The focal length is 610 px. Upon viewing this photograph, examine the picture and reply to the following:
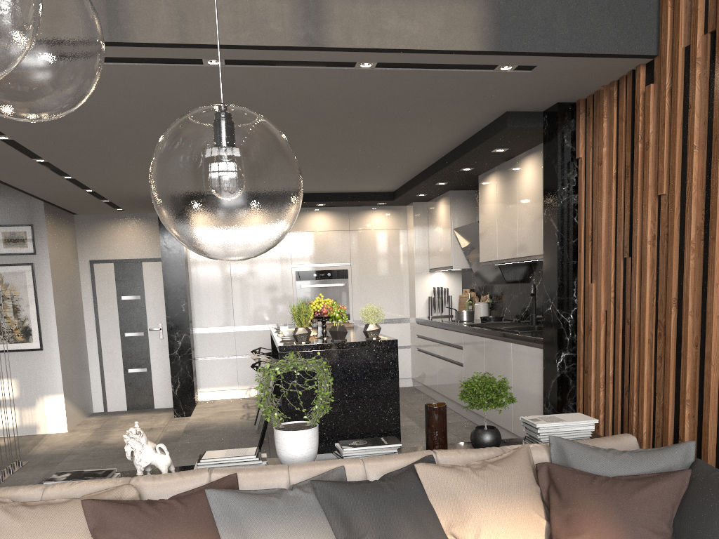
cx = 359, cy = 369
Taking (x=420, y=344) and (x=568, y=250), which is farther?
(x=420, y=344)

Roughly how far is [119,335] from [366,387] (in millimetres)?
4956

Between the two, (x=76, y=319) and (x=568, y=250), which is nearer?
(x=568, y=250)

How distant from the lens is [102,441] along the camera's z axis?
21.9 feet

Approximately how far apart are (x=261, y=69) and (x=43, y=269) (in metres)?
5.00

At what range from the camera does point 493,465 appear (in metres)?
2.55

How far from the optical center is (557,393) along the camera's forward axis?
4.07 meters

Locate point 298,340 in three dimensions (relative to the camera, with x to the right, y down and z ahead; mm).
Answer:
(-466, -224, 4662)

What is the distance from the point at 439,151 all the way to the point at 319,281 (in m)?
2.86

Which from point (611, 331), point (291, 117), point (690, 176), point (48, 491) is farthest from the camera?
point (291, 117)

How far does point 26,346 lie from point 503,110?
5.81 meters

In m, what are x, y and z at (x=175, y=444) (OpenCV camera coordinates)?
(-1.78, 0.72, 5.93)

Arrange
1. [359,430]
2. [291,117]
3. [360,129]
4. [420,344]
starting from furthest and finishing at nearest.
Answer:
[420,344] > [359,430] > [360,129] > [291,117]

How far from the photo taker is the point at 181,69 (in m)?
3.02

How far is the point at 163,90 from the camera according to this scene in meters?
3.32

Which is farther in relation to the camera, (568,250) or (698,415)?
(568,250)

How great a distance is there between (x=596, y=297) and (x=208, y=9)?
2.63 m

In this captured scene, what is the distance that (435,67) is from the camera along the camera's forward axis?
3.15 meters

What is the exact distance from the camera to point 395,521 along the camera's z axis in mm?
2312

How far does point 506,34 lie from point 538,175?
1.76m

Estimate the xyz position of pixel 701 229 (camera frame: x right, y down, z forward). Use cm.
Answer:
(159, -65, 285)

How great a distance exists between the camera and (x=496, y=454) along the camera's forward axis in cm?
275

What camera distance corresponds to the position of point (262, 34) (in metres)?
2.75
